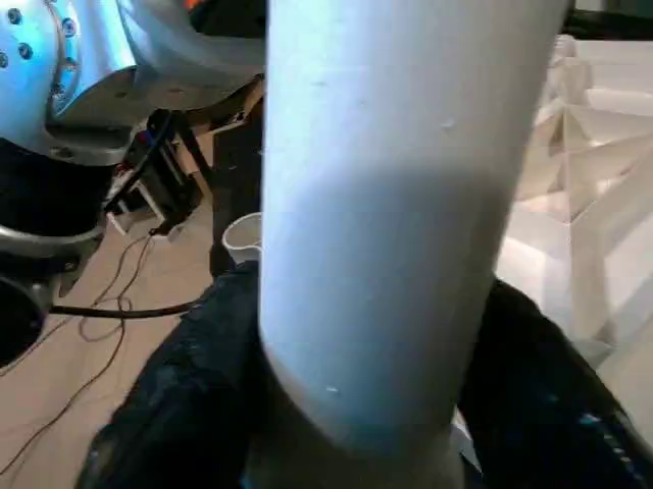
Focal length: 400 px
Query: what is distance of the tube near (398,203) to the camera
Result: approximately 53 millimeters
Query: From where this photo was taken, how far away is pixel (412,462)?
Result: approximately 75 millimeters
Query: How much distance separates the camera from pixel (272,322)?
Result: approximately 69 millimeters
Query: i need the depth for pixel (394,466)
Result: approximately 74 millimeters
